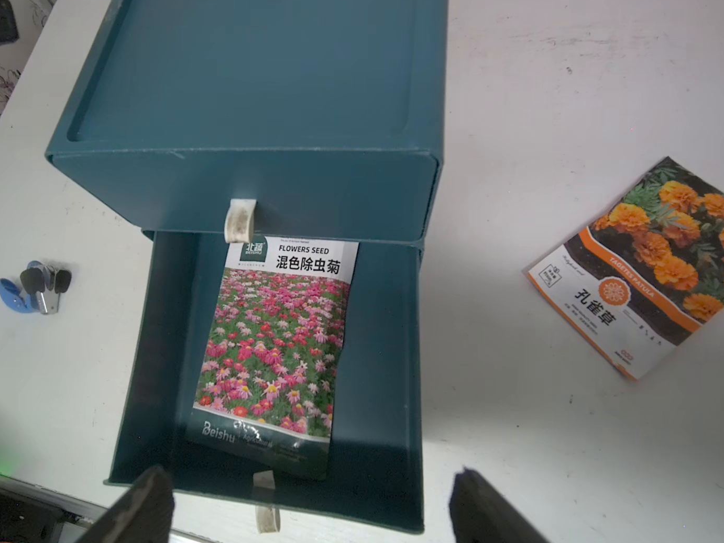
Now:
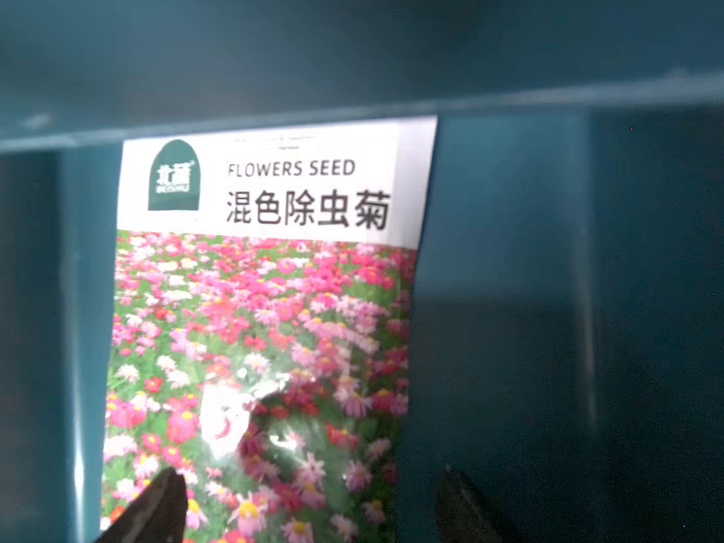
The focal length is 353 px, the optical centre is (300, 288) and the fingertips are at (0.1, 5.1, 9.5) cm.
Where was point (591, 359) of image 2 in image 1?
[407, 327]
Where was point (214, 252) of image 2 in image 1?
[269, 279]
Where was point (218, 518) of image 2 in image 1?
[257, 394]
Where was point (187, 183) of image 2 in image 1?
[260, 250]
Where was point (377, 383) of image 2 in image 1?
[331, 331]
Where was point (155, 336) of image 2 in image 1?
[236, 314]
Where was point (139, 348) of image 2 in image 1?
[227, 319]
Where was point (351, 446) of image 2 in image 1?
[319, 354]
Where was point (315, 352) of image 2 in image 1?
[307, 319]
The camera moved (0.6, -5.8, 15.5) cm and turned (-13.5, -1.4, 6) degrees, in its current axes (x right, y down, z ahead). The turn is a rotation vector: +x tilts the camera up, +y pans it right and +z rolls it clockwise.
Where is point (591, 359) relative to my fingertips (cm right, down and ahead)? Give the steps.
Same point in image 1: (407, 327)
Lens distortion: small
Corrected for the turn = (407, 327) rotated by (13.5, 1.4, -6) degrees = (416, 231)
Disparity in x = 416 - 591 = -175 px
Pixels from centre = 416 - 300 = 116 px
Depth = (focal length * move right - pixels from centre * move ahead) / disparity = (353 * 0.6 - 116 * 15.5) / (-175) = (211.8 - 1798) / (-175) = -1586.2 / (-175) = 9.1 cm
Right of the camera = (x - centre x) * depth / focal length = (591 - 300) * 9.1 / 353 = 7.5 cm
Down from the camera = (y - centre y) * depth / focal length = (359 - 288) * 9.1 / 353 = 1.8 cm
From the fingertips = (right, down, depth) - fingertips = (7.5, 1.8, 9.1) - (0.1, 5.1, 9.5) = (7.4, -3.3, -0.4) cm
Between the fingers? no
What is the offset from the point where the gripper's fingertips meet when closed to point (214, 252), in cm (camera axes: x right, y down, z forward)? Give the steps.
Same point in image 1: (269, 279)
Lens distortion: small
Corrected for the turn = (269, 279) rotated by (13.5, 1.4, -6) degrees = (272, 197)
Disparity in x = 272 - 214 = 58 px
Pixels from centre = 272 - 300 = -28 px
Depth = (focal length * move right - pixels from centre * move ahead) / disparity = (353 * 0.6 - (-28) * 15.5) / 58 = (211.8 - (-434)) / 58 = 645.8 / 58 = 11.1 cm
Right of the camera = (x - centre x) * depth / focal length = (214 - 300) * 11.1 / 353 = -2.7 cm
Down from the camera = (y - centre y) * depth / focal length = (252 - 288) * 11.1 / 353 = -1.1 cm
From the fingertips = (right, down, depth) - fingertips = (-2.7, -1.1, 11.1) - (0.1, 5.1, 9.5) = (-2.8, -6.2, 1.6) cm
Between the fingers? no
